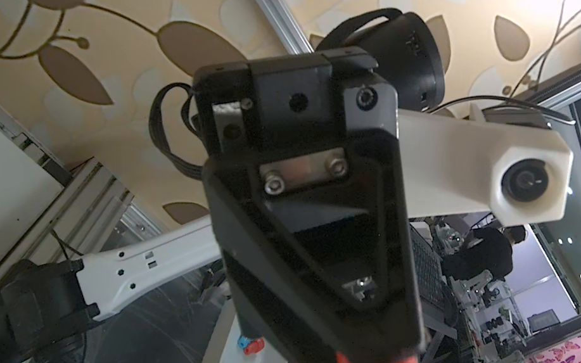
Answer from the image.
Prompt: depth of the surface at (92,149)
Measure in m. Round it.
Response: 0.81 m

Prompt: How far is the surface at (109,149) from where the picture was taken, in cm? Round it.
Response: 81 cm

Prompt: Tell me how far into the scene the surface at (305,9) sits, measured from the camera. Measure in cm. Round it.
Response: 63 cm

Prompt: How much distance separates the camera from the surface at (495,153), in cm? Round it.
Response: 16 cm

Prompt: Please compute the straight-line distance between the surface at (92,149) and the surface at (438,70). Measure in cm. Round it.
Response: 70 cm

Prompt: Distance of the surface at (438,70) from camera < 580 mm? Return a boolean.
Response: True

